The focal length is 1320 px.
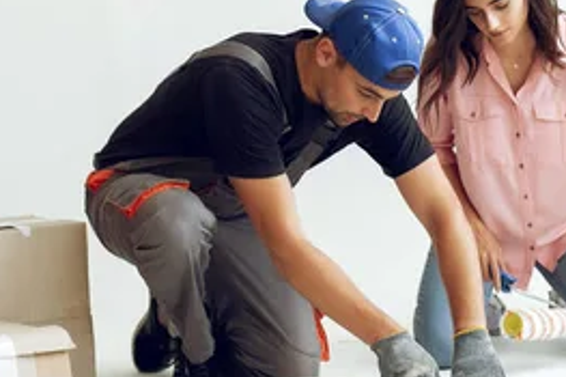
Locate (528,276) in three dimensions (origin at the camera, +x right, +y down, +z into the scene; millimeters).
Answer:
(667, 240, 3611)

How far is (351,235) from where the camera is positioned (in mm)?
4350

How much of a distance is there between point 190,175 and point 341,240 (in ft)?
4.31

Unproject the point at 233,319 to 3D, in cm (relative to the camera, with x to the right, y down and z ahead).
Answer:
(-12, 32, 317)

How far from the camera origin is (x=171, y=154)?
10.2 feet

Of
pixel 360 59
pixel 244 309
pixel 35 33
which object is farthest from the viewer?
pixel 35 33

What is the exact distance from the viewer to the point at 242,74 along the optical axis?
277cm

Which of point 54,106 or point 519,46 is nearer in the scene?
point 519,46

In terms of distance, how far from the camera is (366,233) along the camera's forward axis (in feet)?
14.3

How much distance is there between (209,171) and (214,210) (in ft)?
0.42

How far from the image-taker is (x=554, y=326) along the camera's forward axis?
3459 mm

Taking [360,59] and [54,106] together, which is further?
[54,106]

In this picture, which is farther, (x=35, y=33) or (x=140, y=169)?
(x=35, y=33)

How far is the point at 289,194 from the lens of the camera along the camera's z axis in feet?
9.04

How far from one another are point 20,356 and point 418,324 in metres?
1.35

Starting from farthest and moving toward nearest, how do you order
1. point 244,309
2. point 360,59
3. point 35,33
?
point 35,33
point 244,309
point 360,59

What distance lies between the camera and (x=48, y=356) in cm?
267

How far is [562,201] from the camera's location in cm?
351

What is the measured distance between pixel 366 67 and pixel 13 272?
0.91 m

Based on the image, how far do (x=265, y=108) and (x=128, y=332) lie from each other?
1.44 meters

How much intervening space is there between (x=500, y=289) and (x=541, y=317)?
6.4 inches

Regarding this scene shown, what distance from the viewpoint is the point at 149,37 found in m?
4.24

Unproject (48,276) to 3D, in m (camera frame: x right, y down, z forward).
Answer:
(-0.53, 0.20, 2.97)
